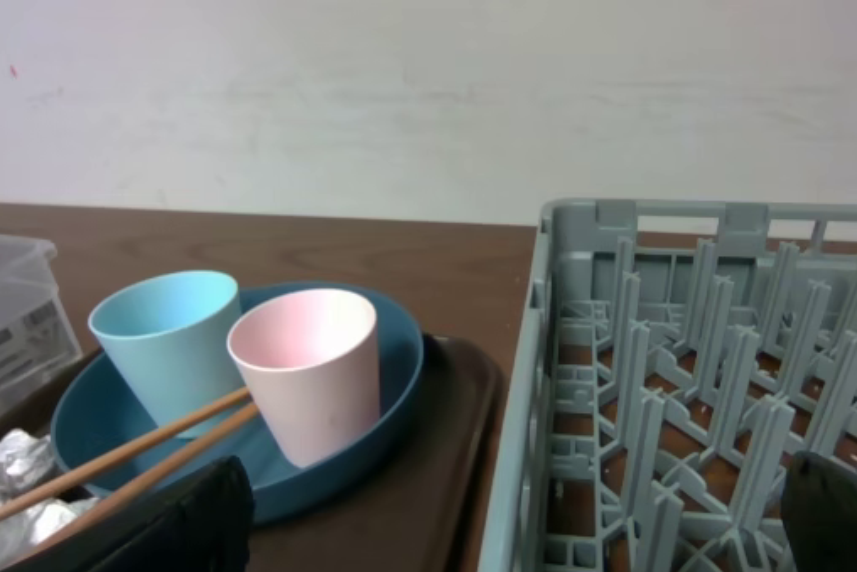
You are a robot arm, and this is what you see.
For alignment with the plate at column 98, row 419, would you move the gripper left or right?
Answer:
left
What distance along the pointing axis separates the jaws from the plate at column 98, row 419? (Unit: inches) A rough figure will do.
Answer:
about 7 inches
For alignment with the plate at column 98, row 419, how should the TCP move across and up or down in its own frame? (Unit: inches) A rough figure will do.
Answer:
left: 9 inches, then down: 5 inches
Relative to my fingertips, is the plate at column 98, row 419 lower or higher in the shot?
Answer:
higher
